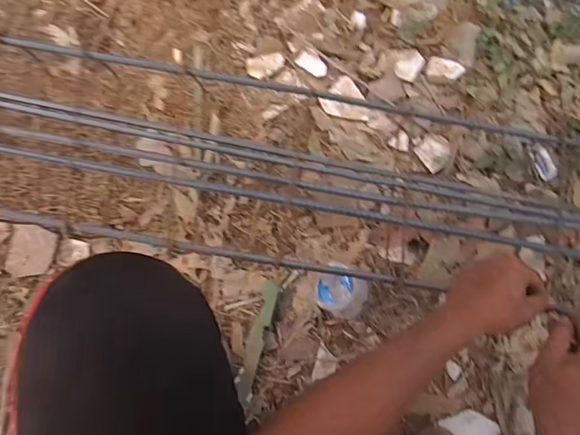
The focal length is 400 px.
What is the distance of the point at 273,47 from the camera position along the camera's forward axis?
695 mm

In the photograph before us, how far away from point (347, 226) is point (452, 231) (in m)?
0.17

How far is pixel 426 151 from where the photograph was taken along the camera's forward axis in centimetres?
65.6

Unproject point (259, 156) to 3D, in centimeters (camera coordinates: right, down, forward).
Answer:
(-4.9, -10.3, 67.8)

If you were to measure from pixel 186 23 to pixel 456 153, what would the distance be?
0.51 metres

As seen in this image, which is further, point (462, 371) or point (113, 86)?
point (113, 86)

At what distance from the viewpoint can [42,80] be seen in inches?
27.08

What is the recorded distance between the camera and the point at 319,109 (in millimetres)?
671

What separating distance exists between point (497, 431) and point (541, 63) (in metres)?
0.62

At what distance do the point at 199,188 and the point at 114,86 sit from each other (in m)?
0.22

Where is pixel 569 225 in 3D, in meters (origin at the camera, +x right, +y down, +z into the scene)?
(0.473, 0.014, 0.630)

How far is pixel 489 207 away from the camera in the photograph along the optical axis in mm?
636

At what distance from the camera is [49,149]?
25.56 inches

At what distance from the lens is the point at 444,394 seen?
23.96 inches

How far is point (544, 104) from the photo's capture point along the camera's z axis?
2.158 ft

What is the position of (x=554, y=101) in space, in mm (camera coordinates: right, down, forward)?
(470, -206, 658)

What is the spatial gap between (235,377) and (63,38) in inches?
24.47

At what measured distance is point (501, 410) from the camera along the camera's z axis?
600mm

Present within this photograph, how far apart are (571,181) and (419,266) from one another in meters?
0.30

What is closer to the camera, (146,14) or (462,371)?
(462,371)
